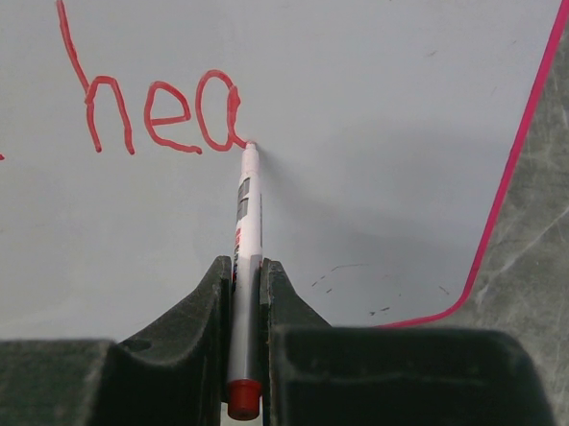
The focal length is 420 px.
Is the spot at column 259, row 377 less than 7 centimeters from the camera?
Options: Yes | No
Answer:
No
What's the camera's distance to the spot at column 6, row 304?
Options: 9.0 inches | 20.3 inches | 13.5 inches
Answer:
9.0 inches
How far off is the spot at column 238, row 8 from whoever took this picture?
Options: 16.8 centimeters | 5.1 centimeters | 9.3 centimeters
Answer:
16.8 centimeters
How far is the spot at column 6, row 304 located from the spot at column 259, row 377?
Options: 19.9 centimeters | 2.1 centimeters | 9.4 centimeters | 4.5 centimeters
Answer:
19.9 centimeters
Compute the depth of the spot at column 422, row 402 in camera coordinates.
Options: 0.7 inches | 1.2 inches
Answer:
1.2 inches
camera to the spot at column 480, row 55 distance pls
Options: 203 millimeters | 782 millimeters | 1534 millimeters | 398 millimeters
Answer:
203 millimeters
